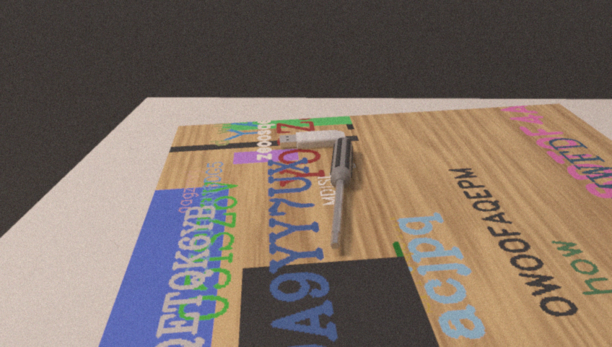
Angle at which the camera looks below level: 29 degrees
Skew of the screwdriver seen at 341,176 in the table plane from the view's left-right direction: 84 degrees
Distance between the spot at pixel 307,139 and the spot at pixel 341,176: 2.5 inches
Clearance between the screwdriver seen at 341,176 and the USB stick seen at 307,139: 0.3 inches
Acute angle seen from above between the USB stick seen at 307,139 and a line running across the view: 4 degrees
